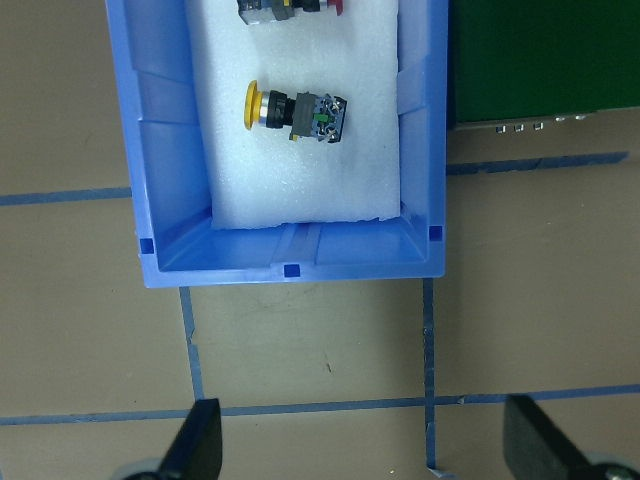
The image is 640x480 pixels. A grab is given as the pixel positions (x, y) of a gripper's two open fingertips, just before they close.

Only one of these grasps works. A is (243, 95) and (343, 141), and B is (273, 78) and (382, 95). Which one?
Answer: A

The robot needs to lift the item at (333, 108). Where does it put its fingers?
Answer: [[242, 106], [350, 119]]

